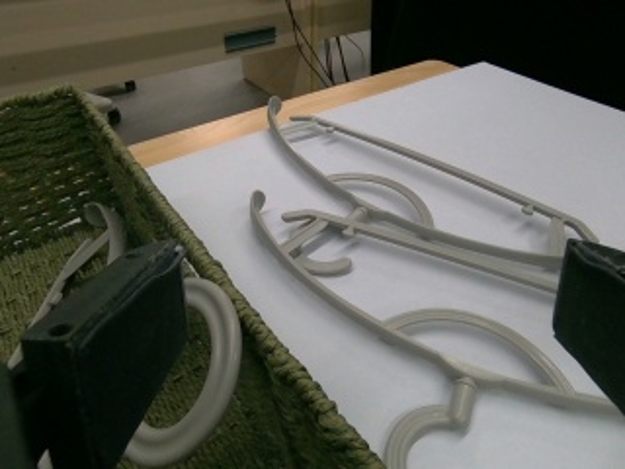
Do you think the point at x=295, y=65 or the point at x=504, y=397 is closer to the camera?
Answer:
The point at x=504, y=397.
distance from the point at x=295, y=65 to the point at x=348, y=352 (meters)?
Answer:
1.721 meters or so.
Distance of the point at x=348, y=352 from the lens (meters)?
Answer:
Maybe 0.274 meters.
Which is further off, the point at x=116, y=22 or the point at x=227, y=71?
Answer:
The point at x=227, y=71, it's more distant.
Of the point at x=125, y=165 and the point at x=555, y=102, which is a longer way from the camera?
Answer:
The point at x=555, y=102 lies farther out.
